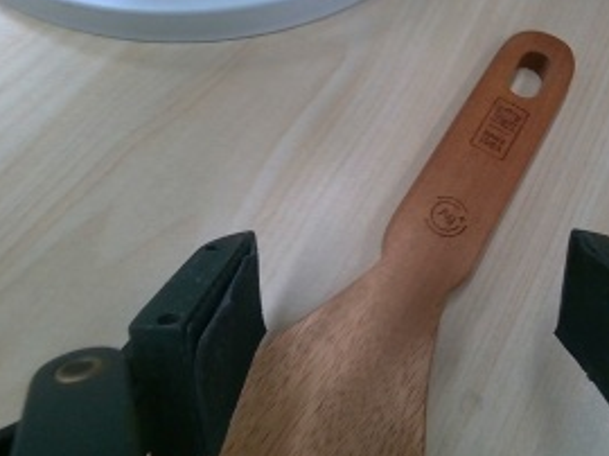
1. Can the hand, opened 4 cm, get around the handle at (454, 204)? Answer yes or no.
yes
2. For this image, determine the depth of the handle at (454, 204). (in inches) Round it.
about 5 in
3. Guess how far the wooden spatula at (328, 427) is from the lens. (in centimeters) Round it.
about 11 cm
